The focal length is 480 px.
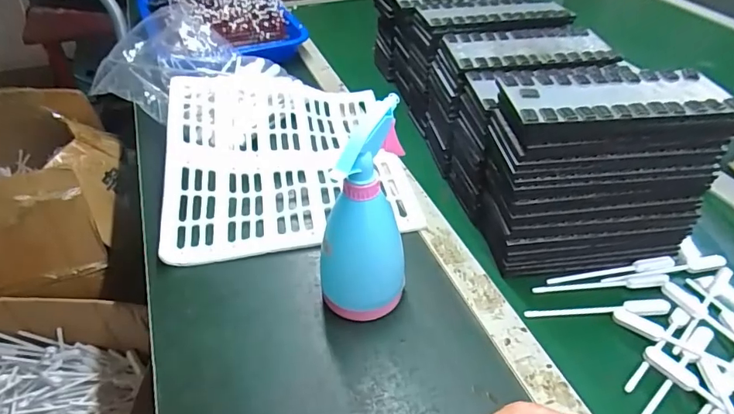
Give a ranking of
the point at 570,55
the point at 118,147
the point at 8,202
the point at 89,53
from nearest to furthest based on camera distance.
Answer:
1. the point at 570,55
2. the point at 8,202
3. the point at 118,147
4. the point at 89,53

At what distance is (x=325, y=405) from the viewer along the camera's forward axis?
40.8 centimetres

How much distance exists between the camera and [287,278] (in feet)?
1.67

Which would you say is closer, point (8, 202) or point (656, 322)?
point (656, 322)

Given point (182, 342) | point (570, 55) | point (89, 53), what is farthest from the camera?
point (89, 53)

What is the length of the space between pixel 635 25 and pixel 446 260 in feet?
3.72

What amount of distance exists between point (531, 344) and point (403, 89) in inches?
18.50

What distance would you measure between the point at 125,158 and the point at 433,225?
60.3 centimetres

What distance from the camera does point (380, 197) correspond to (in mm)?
409

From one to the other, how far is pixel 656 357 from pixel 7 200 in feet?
2.71

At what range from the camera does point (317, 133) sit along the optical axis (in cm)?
68.2

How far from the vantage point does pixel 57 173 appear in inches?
27.81

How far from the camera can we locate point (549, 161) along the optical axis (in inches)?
17.06

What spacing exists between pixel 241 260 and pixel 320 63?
451 mm

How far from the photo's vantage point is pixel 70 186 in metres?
0.72

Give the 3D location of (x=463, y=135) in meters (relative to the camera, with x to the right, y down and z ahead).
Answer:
(0.114, -0.085, 0.567)

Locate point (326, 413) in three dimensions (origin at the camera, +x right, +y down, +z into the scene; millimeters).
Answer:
(-34, 173, 403)

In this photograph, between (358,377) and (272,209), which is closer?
(358,377)

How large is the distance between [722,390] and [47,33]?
139.7 cm

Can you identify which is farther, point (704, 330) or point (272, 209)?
point (272, 209)

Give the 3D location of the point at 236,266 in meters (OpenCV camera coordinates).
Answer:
(-0.142, 0.064, 0.521)

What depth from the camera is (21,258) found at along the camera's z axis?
0.73m

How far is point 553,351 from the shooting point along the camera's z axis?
455 mm
